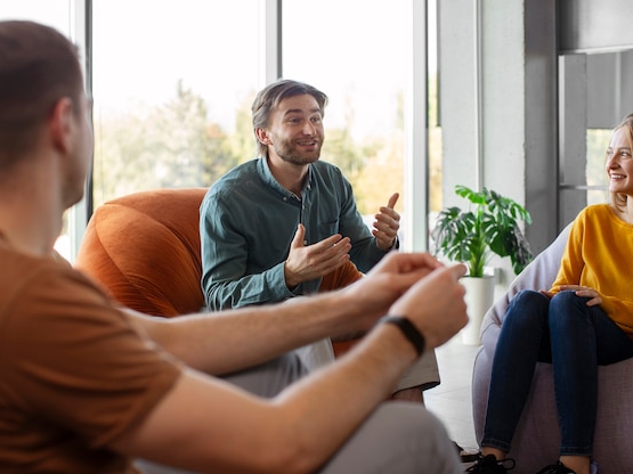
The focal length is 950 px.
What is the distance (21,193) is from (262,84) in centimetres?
420

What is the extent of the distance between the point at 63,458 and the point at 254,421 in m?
0.24

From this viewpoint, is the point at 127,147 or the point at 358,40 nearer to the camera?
the point at 127,147

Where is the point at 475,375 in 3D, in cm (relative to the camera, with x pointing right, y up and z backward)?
(51, -45, -306)

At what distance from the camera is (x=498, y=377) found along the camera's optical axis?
2.86 m

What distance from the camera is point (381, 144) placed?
251 inches

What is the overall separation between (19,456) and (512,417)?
1957 mm

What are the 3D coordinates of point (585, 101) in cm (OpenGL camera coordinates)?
(170, 85, -600)

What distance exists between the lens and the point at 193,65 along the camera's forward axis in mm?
5049

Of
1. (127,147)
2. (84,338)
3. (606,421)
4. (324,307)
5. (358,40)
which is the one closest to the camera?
(84,338)

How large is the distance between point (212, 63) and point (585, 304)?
2.89 m

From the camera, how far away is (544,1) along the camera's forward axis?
5925 mm

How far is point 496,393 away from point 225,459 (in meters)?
1.85

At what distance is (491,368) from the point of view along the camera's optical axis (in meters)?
3.00

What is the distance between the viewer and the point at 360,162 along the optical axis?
20.5 feet

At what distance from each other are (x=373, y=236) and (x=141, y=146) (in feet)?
6.50

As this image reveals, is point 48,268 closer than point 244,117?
Yes

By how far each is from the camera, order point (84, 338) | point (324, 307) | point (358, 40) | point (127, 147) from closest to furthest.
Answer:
point (84, 338) < point (324, 307) < point (127, 147) < point (358, 40)

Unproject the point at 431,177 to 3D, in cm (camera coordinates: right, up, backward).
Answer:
(79, 41, -649)

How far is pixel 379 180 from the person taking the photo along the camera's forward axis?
633cm

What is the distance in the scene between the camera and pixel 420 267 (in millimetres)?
1737

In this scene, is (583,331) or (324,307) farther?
(583,331)

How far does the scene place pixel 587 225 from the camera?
124 inches
